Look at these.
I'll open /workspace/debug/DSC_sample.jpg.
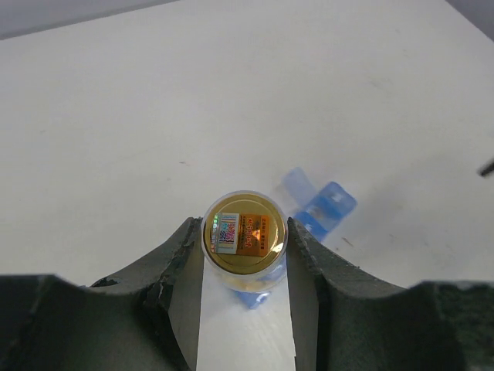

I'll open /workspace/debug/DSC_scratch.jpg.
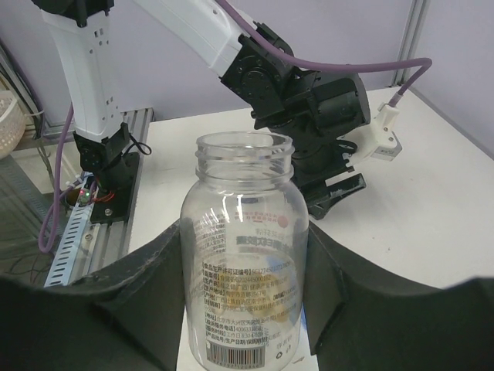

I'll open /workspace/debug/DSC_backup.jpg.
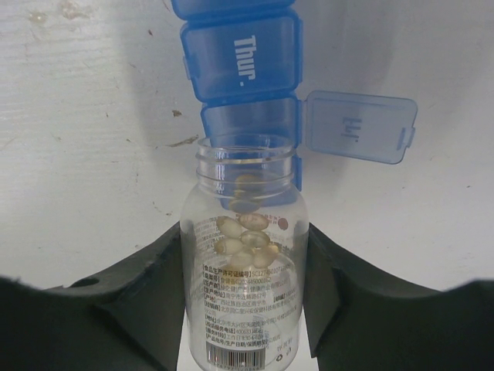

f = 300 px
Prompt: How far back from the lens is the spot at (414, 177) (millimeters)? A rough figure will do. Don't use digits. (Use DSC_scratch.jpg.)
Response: Five hundred sixty-nine millimetres.

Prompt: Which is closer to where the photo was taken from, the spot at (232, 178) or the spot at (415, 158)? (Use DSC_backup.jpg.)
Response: The spot at (232, 178).

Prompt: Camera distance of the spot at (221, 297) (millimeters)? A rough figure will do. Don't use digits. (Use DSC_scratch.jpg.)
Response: One hundred seven millimetres.

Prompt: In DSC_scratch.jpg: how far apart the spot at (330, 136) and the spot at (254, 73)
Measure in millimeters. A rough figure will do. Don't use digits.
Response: One hundred eighteen millimetres.

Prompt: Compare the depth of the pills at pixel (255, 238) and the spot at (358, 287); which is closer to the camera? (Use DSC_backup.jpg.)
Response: The spot at (358, 287).

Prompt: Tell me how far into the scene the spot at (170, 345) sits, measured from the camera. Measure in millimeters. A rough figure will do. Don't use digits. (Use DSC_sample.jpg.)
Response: Seventy-two millimetres.

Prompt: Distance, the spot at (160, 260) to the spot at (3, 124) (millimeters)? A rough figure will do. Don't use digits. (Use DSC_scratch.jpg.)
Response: Eight hundred twenty-one millimetres.

